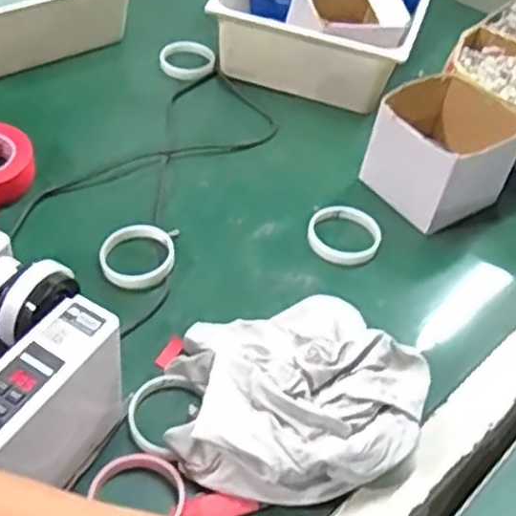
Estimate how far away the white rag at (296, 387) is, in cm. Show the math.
Edge pixels: (167, 371), (429, 371)
Physical span ≈ 24.6 cm
Span in pixels = 429 − 167 = 262 px
Focal length ≈ 740 px
Depth = focal length × physical span / span in pixels = 740 × 24.6 / 262 = 69.5 cm
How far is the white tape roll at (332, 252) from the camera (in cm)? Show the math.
Edge pixels: (306, 236), (382, 236)
Physical span ≈ 9.1 cm
Span in pixels = 382 − 306 = 76 px
Depth = focal length × physical span / span in pixels = 740 × 9.1 / 76 = 88.6 cm
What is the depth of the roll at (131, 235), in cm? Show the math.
Edge pixels: (98, 257), (175, 257)
Physical span ≈ 8.8 cm
Span in pixels = 175 − 98 = 77 px
Depth = focal length × physical span / span in pixels = 740 × 8.8 / 77 = 84.6 cm
